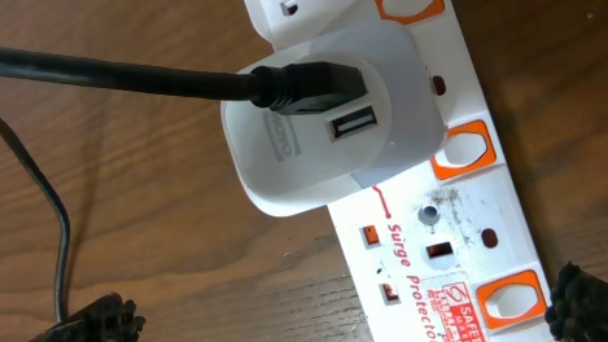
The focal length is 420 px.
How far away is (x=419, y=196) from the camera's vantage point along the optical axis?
145 millimetres

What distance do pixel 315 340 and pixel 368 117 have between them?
126 mm

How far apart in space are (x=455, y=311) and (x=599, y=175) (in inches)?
2.82

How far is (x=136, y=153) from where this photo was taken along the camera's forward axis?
0.742 feet

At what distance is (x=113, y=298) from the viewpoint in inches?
3.72

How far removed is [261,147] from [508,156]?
9.5cm

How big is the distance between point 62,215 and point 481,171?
0.701ft

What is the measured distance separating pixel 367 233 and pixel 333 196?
0.123 feet

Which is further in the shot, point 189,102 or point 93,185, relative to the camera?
point 93,185

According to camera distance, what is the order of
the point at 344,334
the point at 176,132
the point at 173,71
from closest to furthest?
the point at 173,71
the point at 344,334
the point at 176,132

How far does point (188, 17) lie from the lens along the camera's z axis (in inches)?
7.99

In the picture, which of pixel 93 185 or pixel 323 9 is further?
pixel 93 185

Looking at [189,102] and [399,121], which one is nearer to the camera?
[399,121]

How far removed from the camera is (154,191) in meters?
0.225

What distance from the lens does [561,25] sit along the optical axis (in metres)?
0.143

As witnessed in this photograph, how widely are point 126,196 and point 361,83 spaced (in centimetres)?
17.0

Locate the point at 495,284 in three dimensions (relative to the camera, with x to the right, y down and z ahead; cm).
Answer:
(6.6, 3.9, 14.1)

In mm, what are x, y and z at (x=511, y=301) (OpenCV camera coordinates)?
(71, 44, 140)

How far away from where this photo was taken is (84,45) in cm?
23.0

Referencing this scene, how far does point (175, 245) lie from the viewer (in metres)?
0.224

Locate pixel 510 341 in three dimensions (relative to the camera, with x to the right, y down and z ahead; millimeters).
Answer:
(71, 58, 141)

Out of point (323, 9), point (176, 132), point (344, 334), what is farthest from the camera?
point (176, 132)

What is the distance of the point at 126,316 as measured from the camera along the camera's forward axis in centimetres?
9.8
